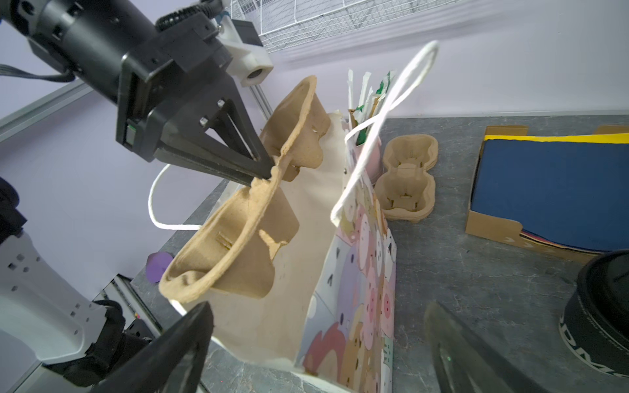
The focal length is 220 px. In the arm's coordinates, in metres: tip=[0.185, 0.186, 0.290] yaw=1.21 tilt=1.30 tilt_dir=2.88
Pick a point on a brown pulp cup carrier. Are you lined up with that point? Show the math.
Brown pulp cup carrier: pixel (238, 245)
Where the gripper would land if lowered vertically: below the picture
Offset right in the picture: about -0.046 m
Offset up in the picture: about 0.039 m
Picture right, in the arm's axes = (cos(yaw), sin(yaw)) = (cos(1.21), sin(1.21)) = (0.353, 0.936)
Picture up, in the arm's axes = (-sin(yaw), cos(yaw)) = (-0.936, 0.353)
Move = offset right * picture right + offset up * picture up = -0.046 * (0.353, 0.936) + 0.039 * (-0.936, 0.353) = (-0.053, -0.029) m
Target = tip + move = (0.185, 0.186) + (-0.053, -0.029) = (0.132, 0.157) m
Length of the move = sqrt((-0.053)^2 + (-0.029)^2) = 0.060 m
Lined up (within 0.02 m)? 0.060 >= 0.02, so no
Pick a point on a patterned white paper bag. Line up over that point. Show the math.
Patterned white paper bag: pixel (357, 272)
Where the gripper would land if lowered vertically: below the picture
Offset right in the picture: about 0.006 m
Offset up in the picture: about 0.058 m
Picture right, in the arm's axes = (cos(yaw), sin(yaw)) = (cos(1.21), sin(1.21)) = (0.353, 0.936)
Picture up, in the arm's axes = (-sin(yaw), cos(yaw)) = (-0.936, 0.353)
Move = offset right * picture right + offset up * picture up = 0.006 * (0.353, 0.936) + 0.058 * (-0.936, 0.353) = (-0.052, 0.026) m
Target = tip + move = (0.185, 0.186) + (-0.052, 0.026) = (0.133, 0.212) m
Length of the move = sqrt((-0.052)^2 + 0.026^2) = 0.058 m
Lined up before moving (within 0.02 m)? 0.058 >= 0.02, so no
